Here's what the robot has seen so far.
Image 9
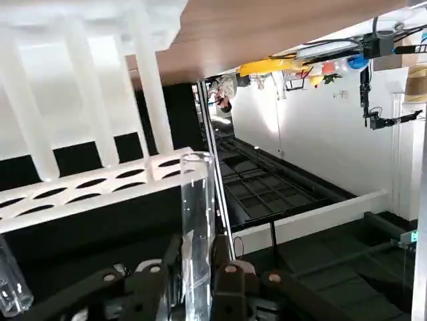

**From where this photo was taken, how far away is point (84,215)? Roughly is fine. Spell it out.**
One hundred thirty-seven centimetres

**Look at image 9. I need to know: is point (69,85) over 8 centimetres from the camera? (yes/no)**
Yes

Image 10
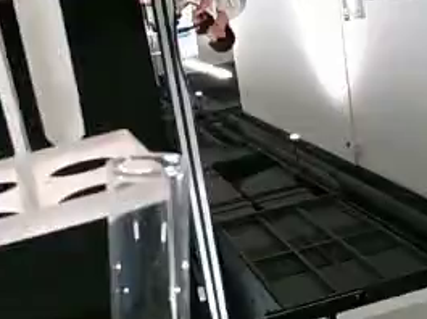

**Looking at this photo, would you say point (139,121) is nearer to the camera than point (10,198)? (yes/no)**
No

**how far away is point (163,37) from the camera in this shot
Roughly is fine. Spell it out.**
One hundred thirty-five centimetres

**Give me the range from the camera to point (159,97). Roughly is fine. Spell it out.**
One hundred forty-two centimetres

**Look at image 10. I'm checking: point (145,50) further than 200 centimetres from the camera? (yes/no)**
No

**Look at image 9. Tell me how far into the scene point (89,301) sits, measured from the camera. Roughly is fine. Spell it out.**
Nine centimetres

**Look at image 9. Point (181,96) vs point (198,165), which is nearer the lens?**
Point (198,165)

